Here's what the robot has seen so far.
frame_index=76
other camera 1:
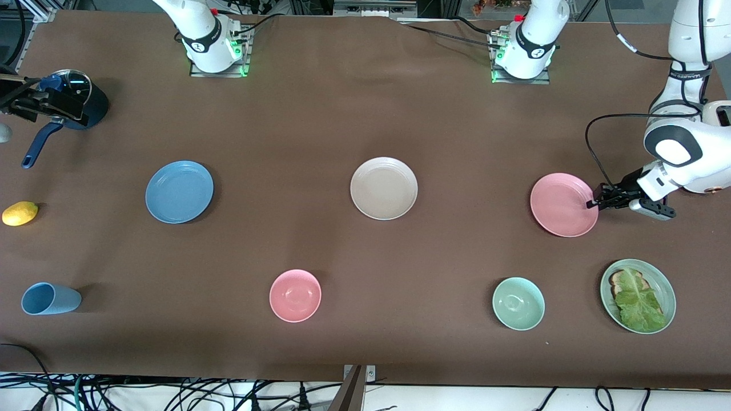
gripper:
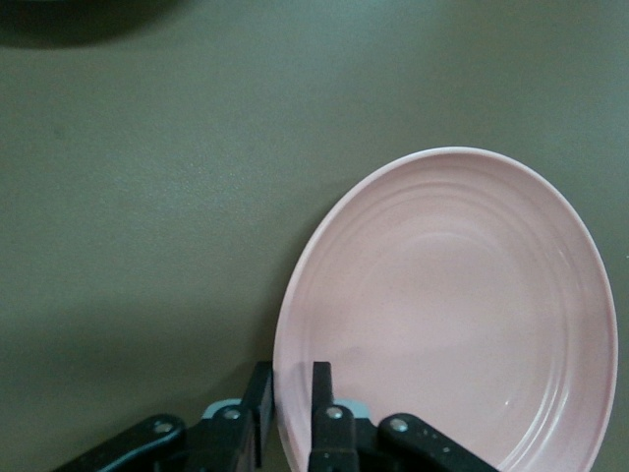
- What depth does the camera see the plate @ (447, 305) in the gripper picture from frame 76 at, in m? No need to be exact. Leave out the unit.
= 0.19
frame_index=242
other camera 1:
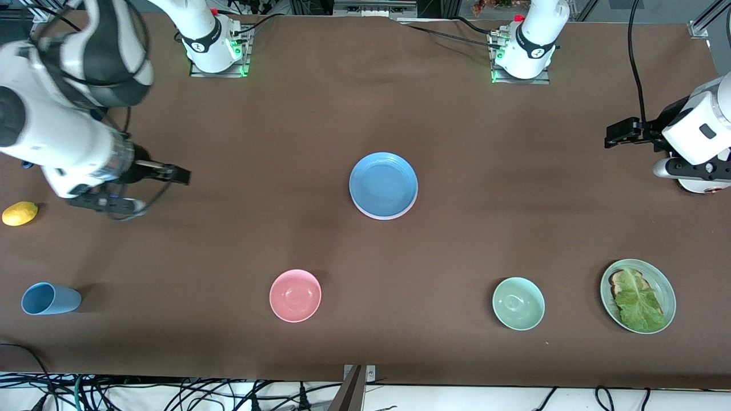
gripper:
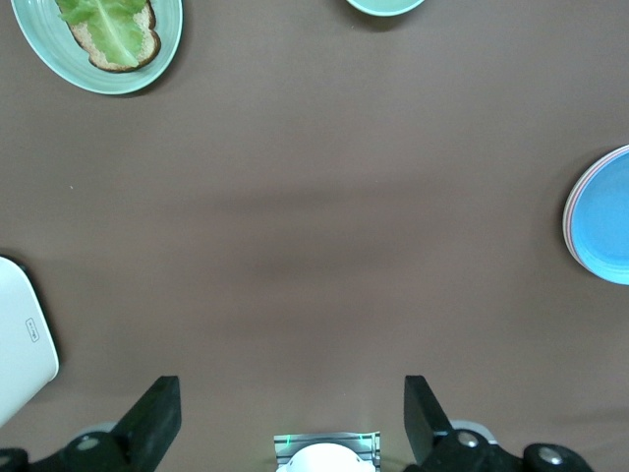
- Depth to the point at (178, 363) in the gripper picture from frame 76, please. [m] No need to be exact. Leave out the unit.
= 0.16
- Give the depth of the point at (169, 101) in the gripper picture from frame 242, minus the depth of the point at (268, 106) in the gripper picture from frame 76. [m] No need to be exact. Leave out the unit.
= 0.32
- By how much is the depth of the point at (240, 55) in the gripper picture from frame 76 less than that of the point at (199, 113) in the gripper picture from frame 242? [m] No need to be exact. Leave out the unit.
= 0.33
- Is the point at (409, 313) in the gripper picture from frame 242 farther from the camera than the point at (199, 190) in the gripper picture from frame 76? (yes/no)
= Yes.
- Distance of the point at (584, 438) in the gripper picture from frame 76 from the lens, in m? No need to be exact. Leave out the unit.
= 0.19
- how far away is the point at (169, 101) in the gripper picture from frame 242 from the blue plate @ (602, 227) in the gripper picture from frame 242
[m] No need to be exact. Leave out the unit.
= 0.64
